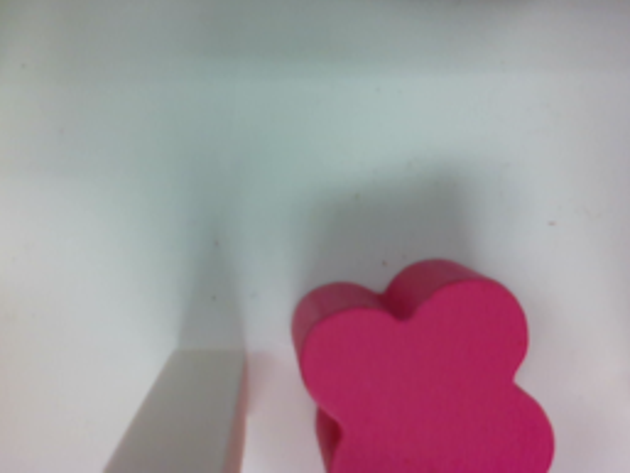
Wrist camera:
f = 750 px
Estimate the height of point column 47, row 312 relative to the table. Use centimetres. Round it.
0 centimetres
